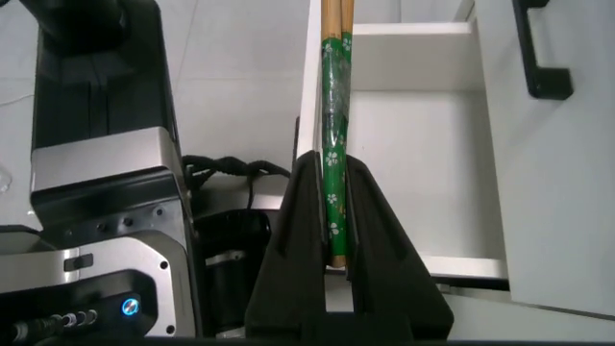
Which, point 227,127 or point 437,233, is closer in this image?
point 437,233

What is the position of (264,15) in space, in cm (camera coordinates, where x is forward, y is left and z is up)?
(108.7, 14.7, 55.1)

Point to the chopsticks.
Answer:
[334,144]

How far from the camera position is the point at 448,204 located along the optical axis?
445 millimetres

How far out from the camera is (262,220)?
0.664 m

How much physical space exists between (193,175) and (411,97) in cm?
47.8

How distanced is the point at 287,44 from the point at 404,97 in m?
0.633

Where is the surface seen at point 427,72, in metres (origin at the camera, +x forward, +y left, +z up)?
(0.483, -0.188, 0.156)

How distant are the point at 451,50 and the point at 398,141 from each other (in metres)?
0.149

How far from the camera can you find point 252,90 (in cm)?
99.7

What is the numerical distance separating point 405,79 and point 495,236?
0.883 feet

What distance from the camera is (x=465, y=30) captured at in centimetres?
40.7

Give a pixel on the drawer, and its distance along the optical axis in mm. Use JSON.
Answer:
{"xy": [413, 164], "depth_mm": 474}

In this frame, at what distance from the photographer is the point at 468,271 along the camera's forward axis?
316 mm

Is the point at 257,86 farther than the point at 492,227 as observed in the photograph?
Yes

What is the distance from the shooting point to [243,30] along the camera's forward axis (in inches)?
42.70

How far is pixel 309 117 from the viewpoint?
1.129 feet

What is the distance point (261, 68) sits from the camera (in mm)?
1017

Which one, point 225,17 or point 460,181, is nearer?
point 460,181
